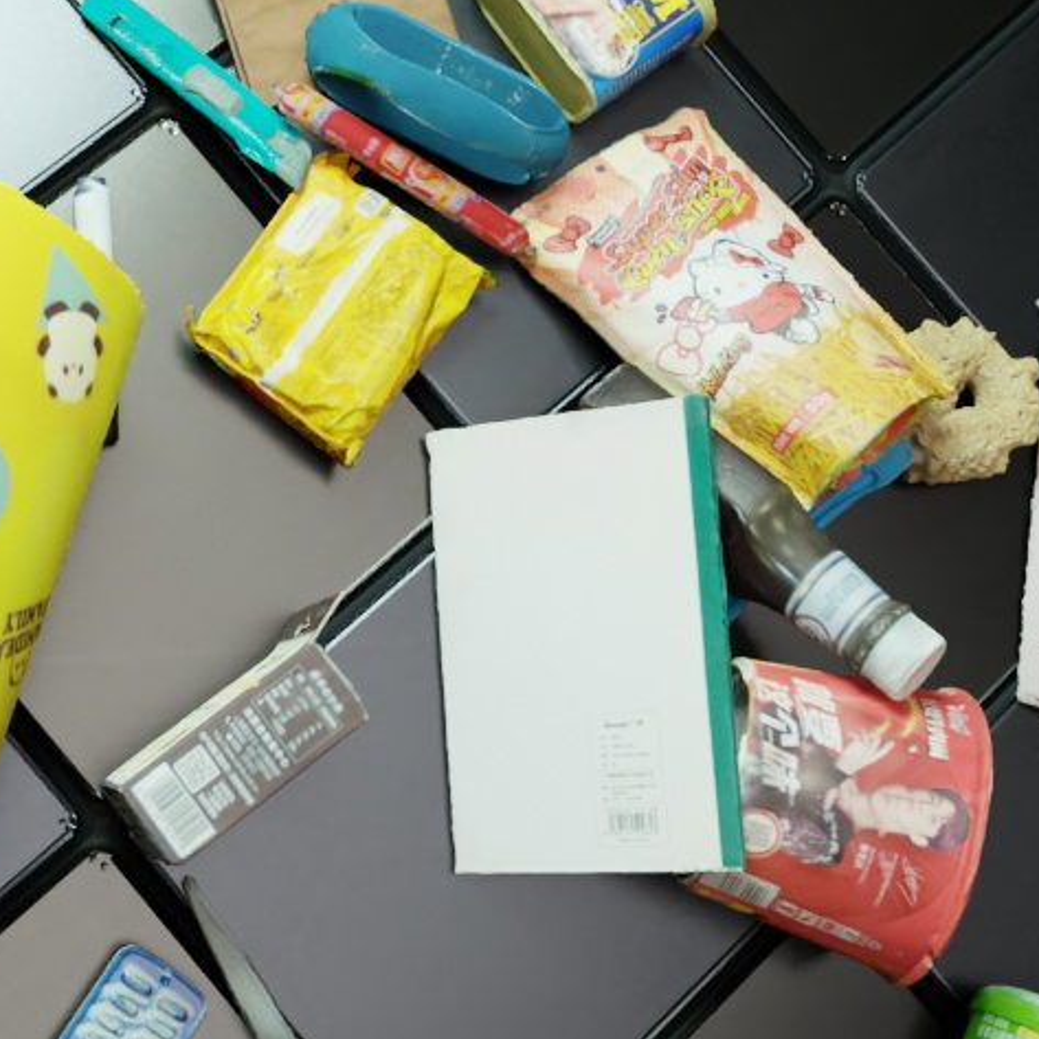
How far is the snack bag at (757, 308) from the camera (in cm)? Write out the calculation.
Edge pixels: (587, 157), (869, 462)
Physical size ≈ 20.4 cm
Size in pixels = √((869 - 587)² + (462 - 157)²) = 415 px
Focal length ≈ 2020 px
Depth = focal length · physical size / size in pixels = 2020 · 20.4 / 415 = 99.3 cm
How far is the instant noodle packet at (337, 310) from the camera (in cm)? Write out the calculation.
Edge pixels: (416, 217), (264, 407)
Physical size ≈ 11.8 cm
Size in pixels = √((416 - 264)² + (407 - 217)²) = 243 px
Depth = focal length · physical size / size in pixels = 2020 · 11.8 / 243 = 98.1 cm
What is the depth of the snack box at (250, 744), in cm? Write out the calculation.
Edge pixels: (103, 792), (347, 594)
Physical size ≈ 13.8 cm
Size in pixels = √((347 - 103)² + (792 - 594)²) = 314 px
Depth = focal length · physical size / size in pixels = 2020 · 13.8 / 314 = 88.8 cm
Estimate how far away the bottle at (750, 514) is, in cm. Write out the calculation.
Edge pixels: (598, 382), (916, 691)
Physical size ≈ 20.6 cm
Size in pixels = √((916 - 598)² + (691 - 382)²) = 443 px
Depth = focal length · physical size / size in pixels = 2020 · 20.6 / 443 = 93.9 cm
